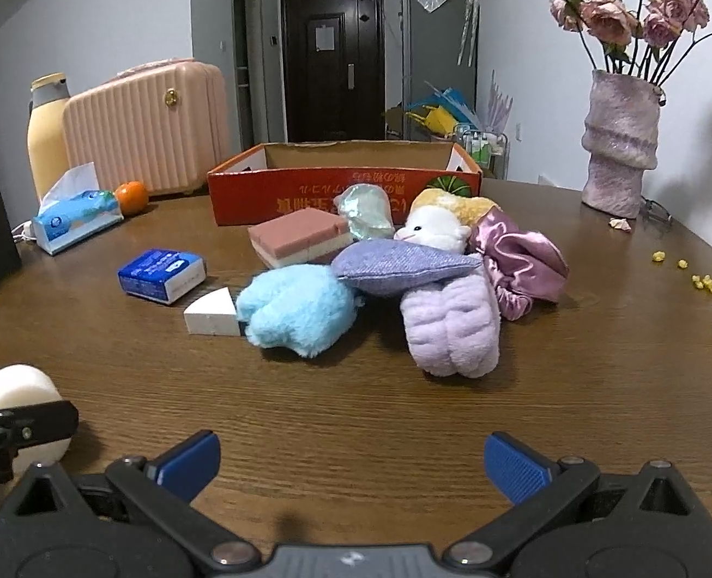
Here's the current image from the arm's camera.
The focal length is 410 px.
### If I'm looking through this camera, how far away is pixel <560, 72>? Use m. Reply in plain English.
It's about 1.211 meters away.

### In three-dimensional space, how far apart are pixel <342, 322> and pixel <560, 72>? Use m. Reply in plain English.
That's roughly 1.475 meters.

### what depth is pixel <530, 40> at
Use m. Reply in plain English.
I'd say 1.471 meters.

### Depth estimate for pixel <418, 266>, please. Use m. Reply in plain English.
I'd say 0.256 meters.

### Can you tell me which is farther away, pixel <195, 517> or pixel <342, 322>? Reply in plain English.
Probably pixel <342, 322>.

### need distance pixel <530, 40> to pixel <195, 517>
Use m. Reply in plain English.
approx 2.019 meters

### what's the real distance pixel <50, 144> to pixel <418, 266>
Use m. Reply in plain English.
My estimate is 0.790 meters.

